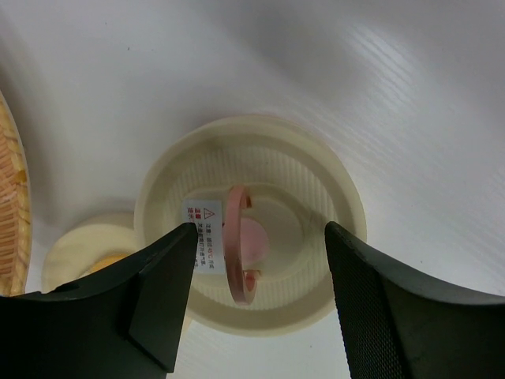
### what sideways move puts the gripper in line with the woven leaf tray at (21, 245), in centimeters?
Left: 14.7 centimeters.

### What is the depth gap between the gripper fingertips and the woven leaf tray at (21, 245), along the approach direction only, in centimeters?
1.3 centimeters.

